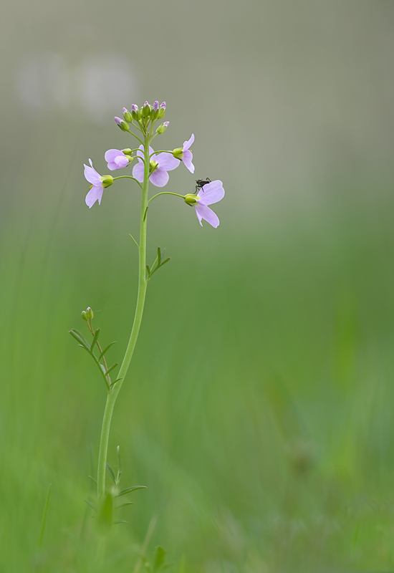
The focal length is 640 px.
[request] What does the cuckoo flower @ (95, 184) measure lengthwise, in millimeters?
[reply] 19 mm
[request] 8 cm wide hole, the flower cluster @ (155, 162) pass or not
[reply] yep
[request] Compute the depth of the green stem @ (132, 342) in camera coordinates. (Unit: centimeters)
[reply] 22.5 cm
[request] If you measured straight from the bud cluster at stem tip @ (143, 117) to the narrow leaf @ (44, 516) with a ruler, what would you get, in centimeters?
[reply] 15.0 cm
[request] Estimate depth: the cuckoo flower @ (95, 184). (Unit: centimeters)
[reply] 25.6 cm
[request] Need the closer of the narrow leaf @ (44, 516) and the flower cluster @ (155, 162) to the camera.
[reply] the narrow leaf
